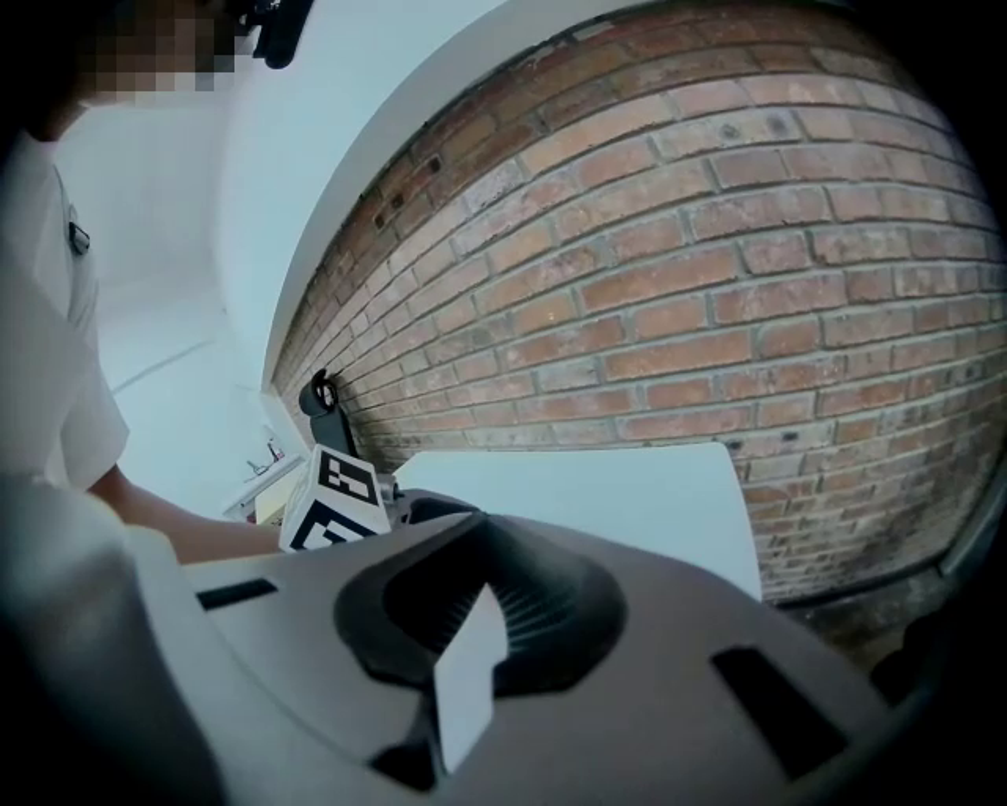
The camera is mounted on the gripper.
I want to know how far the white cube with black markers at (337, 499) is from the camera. 13.8 cm.
